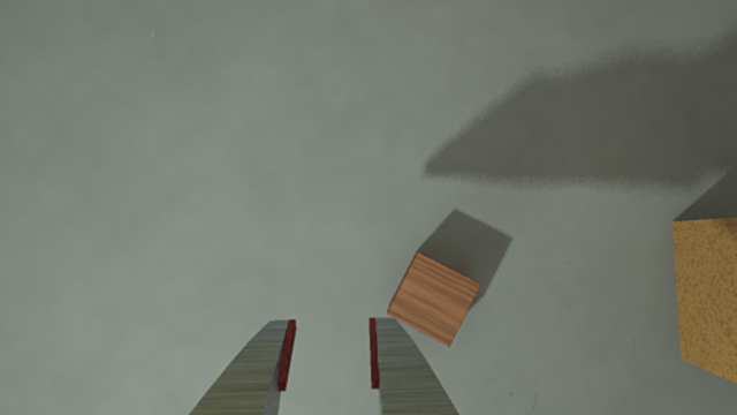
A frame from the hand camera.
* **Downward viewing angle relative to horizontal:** 84 degrees
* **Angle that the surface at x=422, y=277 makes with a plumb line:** 90 degrees
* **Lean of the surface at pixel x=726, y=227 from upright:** 0 degrees
